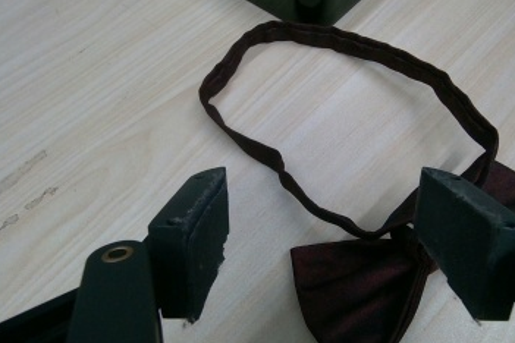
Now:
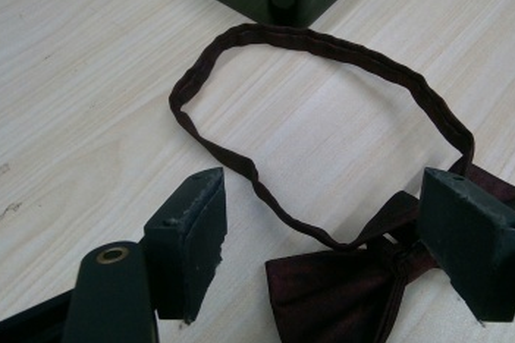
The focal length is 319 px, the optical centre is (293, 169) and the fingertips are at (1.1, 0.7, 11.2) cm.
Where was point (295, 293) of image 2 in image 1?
[320, 279]
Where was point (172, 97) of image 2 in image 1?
[201, 90]
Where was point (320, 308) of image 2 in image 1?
[344, 294]
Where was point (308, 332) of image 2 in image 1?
[333, 316]
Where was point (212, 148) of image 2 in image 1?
[239, 139]
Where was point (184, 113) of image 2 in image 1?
[212, 105]
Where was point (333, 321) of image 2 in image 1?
[357, 307]
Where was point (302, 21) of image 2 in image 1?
[328, 19]
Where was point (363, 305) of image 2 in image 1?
[386, 292]
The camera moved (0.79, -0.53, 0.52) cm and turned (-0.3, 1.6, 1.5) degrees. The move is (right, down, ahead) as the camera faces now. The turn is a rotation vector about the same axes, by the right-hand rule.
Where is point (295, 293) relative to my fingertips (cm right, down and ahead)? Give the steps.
Same point in image 1: (320, 279)
Lens distortion: small
Corrected for the turn = (320, 279) rotated by (0.3, -1.6, -1.5) degrees = (314, 276)
Shift in x = 314 - 295 = 19 px
Pixels from centre = 314 - 293 = 21 px
Depth = (focal length · move right - pixels from centre · move ahead) / shift = (319 · 0.79 - 21 · 0.52) / 19 = (252.01 - 10.92) / 19 = 241.09 / 19 = 12.7 cm
Right of the camera = (x - centre x) · depth / focal length = (295 - 293) · 12.7 / 319 = 0.1 cm
Down from the camera = (y - centre y) · depth / focal length = (293 - 169) · 12.7 / 319 = 4.9 cm
From the fingertips = (right, down, depth) - fingertips = (0.1, 4.9, 12.7) - (1.1, 0.7, 11.2) = (-1.0, 4.2, 1.5) cm
Is that point where the fingertips would close? no
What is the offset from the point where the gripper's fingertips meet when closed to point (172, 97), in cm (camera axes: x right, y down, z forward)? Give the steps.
Same point in image 1: (201, 90)
Lens distortion: small
Corrected for the turn = (201, 90) rotated by (0.3, -1.6, -1.5) degrees = (189, 90)
Shift in x = 189 - 172 = 17 px
Pixels from centre = 189 - 293 = -104 px
Depth = (focal length · move right - pixels from centre · move ahead) / shift = (319 · 0.79 - (-104) · 0.52) / 17 = (252.01 - (-54.08)) / 17 = 306.09 / 17 = 18.0 cm
Right of the camera = (x - centre x) · depth / focal length = (172 - 293) · 18.0 / 319 = -6.8 cm
Down from the camera = (y - centre y) · depth / focal length = (97 - 169) · 18.0 / 319 = -4.1 cm
From the fingertips = (right, down, depth) - fingertips = (-6.8, -4.1, 18.0) - (1.1, 0.7, 11.2) = (-7.9, -4.8, 6.8) cm
Is that point where the fingertips would close? no
